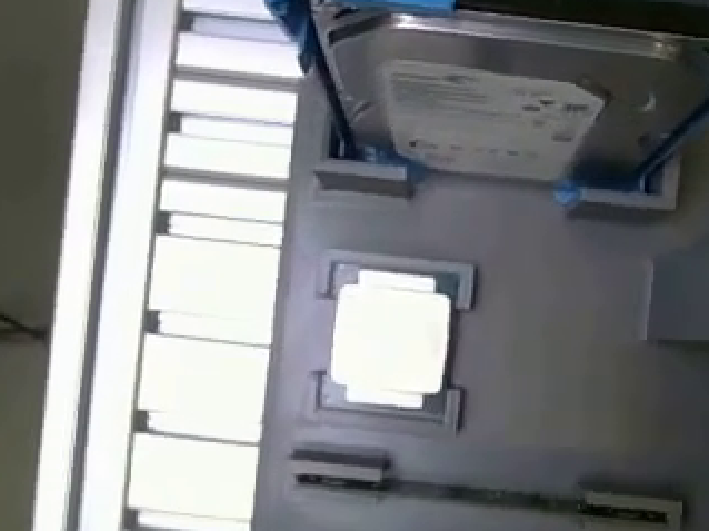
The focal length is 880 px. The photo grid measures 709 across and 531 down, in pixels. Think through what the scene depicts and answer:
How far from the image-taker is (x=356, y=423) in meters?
0.326

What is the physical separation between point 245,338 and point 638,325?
0.505 ft

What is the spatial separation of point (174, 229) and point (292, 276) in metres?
0.054

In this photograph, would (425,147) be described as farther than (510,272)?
No

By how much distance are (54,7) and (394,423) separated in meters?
1.094

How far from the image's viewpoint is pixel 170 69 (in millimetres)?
362

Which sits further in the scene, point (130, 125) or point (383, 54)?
point (130, 125)

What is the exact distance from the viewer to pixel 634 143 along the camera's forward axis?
26.3 cm

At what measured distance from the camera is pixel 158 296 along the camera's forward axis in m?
0.355

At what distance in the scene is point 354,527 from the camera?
1.088 feet

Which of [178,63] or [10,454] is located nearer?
[178,63]

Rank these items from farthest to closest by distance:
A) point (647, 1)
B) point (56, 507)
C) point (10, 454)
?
point (10, 454), point (56, 507), point (647, 1)

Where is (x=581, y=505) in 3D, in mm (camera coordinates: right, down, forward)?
(84, 88, 311)

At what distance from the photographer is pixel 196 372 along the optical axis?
13.84 inches

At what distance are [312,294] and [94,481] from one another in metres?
0.116

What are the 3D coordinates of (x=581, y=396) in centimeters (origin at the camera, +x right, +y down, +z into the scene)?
(8.7, 5.0, 32.7)

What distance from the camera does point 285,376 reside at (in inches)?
13.37

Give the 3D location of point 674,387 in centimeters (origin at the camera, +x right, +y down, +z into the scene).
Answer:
(12.3, 4.7, 32.3)

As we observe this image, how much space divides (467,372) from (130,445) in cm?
13.8

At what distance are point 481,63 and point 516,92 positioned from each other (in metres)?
0.020

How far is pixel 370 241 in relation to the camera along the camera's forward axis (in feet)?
1.116

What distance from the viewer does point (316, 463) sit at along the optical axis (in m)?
0.314

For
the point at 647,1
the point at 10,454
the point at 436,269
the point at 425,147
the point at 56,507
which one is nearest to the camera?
the point at 647,1
